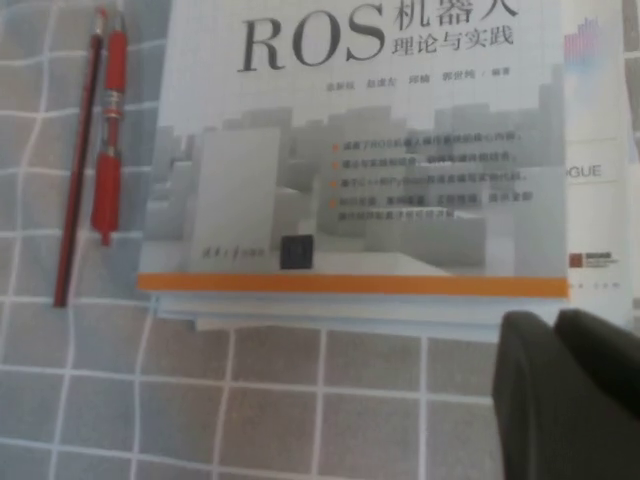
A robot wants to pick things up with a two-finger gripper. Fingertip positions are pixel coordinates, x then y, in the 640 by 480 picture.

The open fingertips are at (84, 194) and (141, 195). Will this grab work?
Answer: Yes

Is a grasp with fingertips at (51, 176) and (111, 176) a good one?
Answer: No

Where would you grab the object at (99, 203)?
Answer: [[69, 172], [157, 148]]

